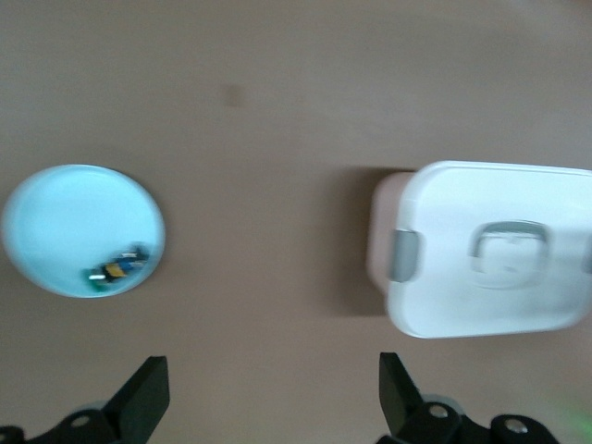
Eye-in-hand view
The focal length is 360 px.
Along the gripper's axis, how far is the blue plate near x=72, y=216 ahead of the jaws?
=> 12.8 inches
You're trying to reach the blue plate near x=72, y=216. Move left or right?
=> Left
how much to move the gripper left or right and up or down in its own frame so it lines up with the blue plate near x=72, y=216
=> Left by 11.8 inches; up by 1.8 inches
